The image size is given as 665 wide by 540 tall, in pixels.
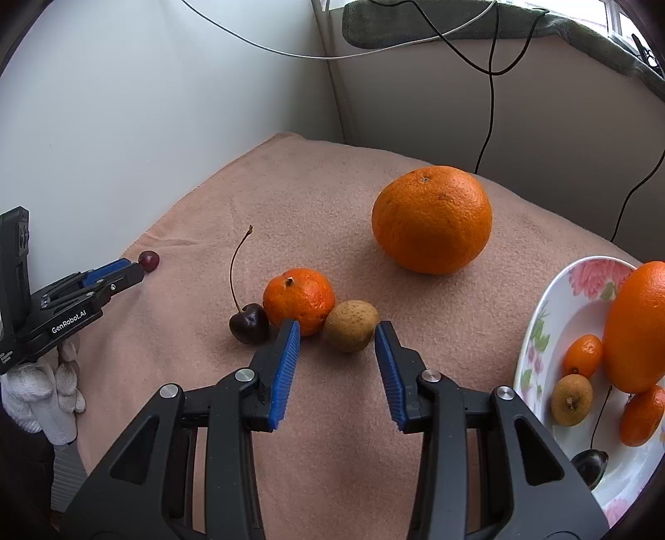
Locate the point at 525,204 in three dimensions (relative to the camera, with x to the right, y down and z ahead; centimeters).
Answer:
(16.6, -5.0, 17.3)

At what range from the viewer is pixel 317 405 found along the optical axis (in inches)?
4.65

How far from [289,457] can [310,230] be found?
158 mm

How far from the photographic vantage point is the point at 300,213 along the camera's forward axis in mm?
215

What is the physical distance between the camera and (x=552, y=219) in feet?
0.52

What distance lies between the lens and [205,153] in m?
0.27

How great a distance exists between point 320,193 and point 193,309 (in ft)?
0.48

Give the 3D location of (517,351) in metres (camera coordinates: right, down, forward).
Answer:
(0.102, 0.049, 0.109)

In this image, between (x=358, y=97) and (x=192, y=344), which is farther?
(x=358, y=97)

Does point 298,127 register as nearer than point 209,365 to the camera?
No

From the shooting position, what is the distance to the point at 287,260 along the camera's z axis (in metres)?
0.18

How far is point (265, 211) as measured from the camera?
22.9 cm

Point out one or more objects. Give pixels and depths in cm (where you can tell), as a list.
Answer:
- mandarin (299,301): 13.1 cm
- large orange (432,219): 12.0 cm
- pink blanket (316,200): 22.2 cm
- flowered plate (553,299)
- dark cherry (249,329): 13.9 cm
- small round brown fruit (351,326): 12.3 cm

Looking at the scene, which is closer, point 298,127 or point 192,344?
point 192,344

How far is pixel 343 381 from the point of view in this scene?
0.407 feet

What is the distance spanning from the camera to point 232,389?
0.07 m

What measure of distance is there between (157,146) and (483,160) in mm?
415

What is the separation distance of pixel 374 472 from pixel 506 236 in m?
0.17
